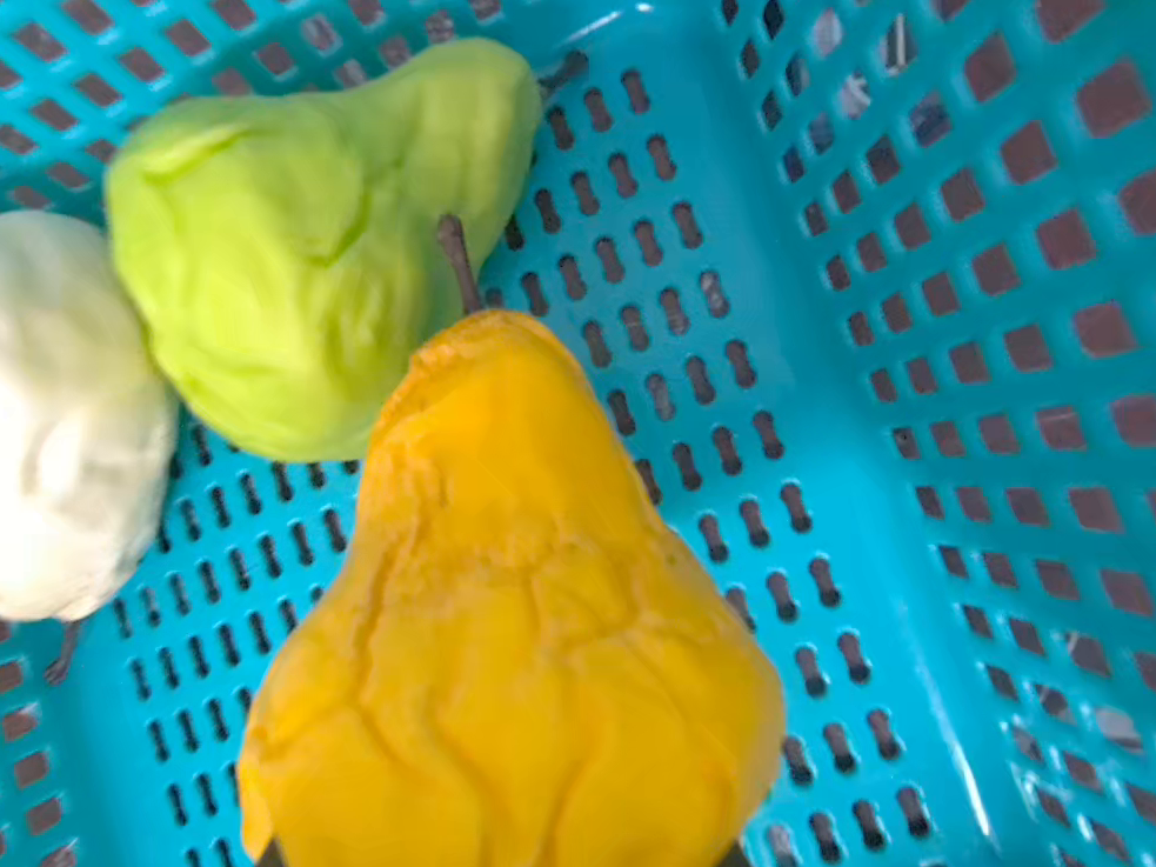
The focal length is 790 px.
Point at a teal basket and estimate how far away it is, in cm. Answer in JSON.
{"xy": [1066, 247], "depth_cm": 9.6}
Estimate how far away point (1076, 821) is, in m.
0.135
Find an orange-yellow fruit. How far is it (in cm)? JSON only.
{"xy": [508, 761], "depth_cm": 7.6}
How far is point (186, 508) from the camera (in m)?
0.198
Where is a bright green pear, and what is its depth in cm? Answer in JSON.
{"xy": [273, 202], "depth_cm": 12.4}
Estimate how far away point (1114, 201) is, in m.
0.084
